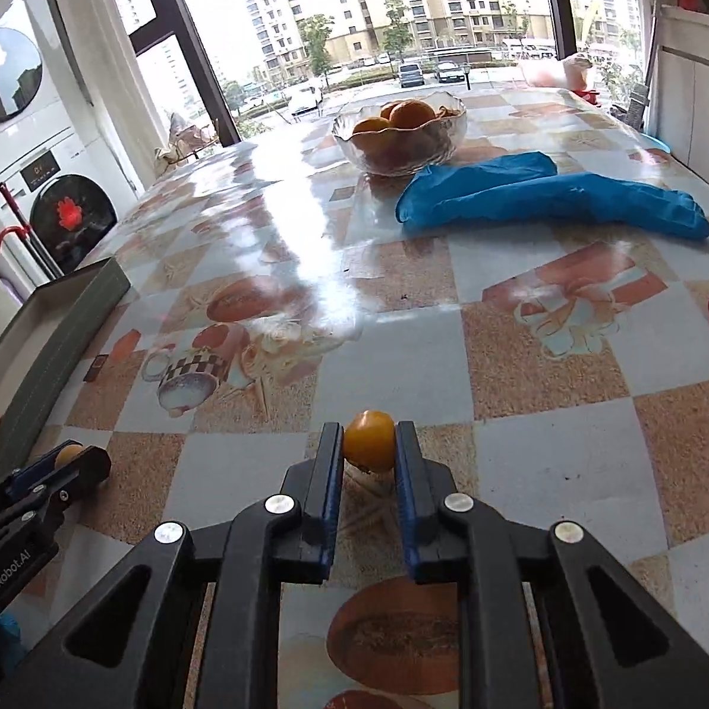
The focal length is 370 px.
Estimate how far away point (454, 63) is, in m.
2.664
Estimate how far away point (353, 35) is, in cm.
245.8
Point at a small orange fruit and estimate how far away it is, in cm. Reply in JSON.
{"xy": [366, 444], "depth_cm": 11.0}
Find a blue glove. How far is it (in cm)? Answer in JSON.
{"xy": [518, 187], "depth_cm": 19.7}
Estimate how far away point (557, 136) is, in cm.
29.8
